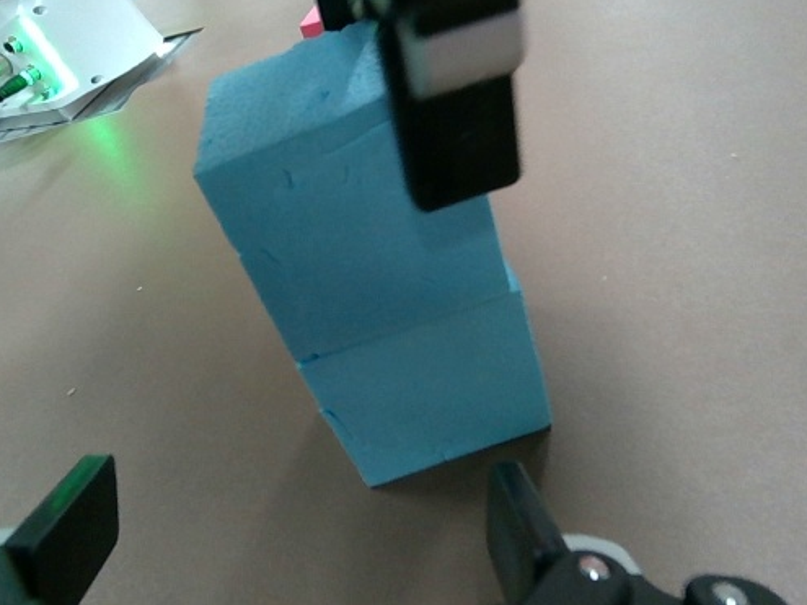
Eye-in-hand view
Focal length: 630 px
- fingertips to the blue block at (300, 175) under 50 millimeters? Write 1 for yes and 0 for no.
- 0
